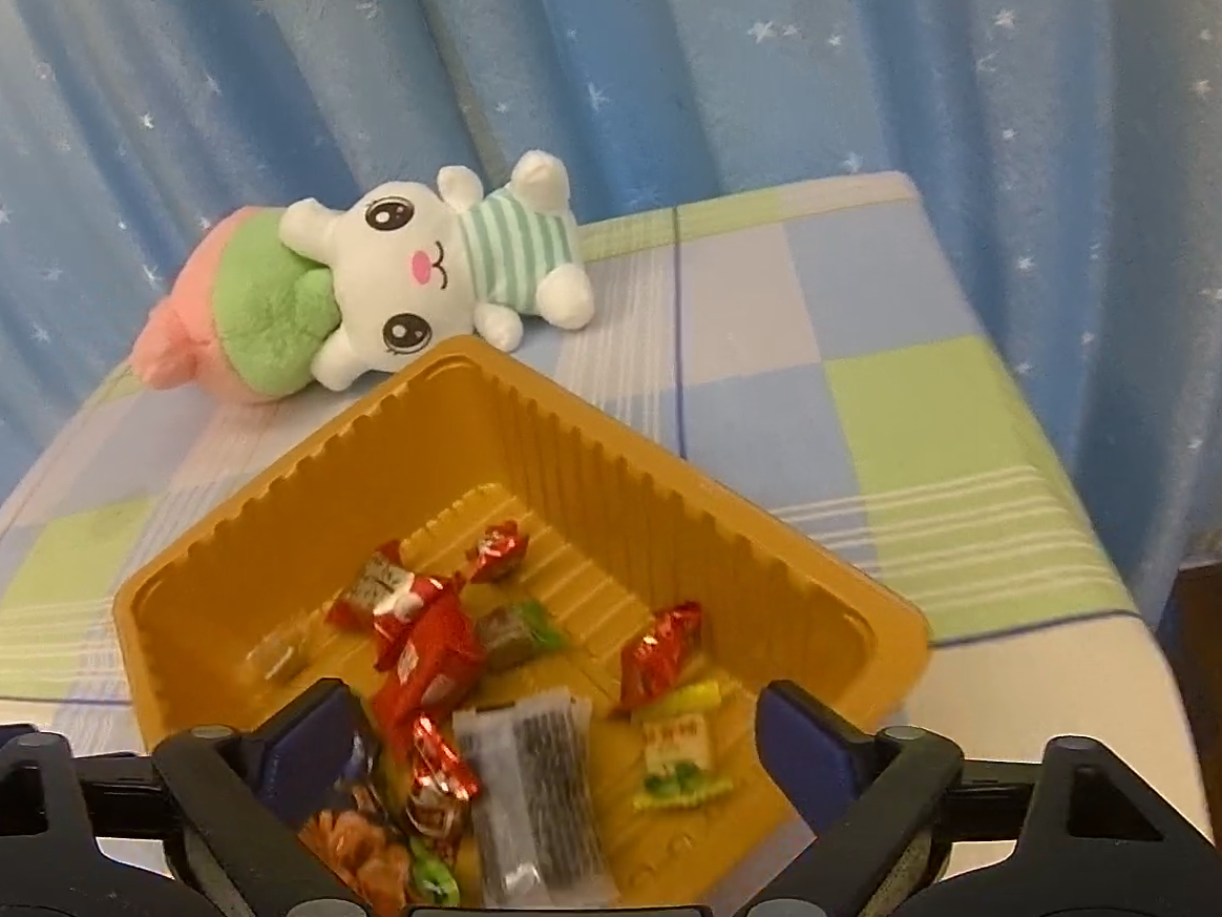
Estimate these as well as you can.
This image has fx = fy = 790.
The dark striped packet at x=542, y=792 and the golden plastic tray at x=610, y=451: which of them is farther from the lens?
the golden plastic tray

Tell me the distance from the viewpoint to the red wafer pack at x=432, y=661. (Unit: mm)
approximately 277mm

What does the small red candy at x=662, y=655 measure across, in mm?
approximately 23mm

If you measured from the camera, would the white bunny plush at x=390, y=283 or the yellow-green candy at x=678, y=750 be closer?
the yellow-green candy

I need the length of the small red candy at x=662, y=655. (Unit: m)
approximately 0.041m

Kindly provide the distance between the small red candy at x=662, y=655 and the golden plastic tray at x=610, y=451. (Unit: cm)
approximately 7.4cm

